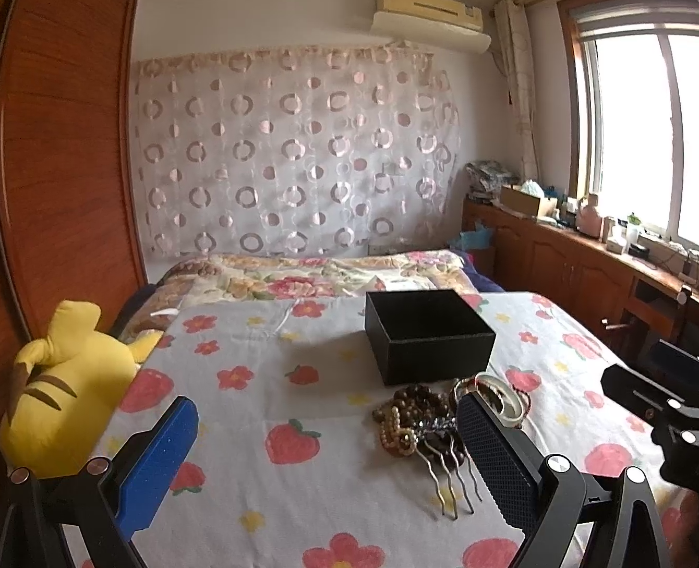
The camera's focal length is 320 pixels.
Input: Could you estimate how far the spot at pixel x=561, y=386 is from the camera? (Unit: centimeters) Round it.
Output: 32
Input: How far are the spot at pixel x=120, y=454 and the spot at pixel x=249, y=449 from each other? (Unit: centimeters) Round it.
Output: 21
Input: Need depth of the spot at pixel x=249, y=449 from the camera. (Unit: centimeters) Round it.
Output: 24
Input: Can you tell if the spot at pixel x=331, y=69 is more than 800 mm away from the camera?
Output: yes
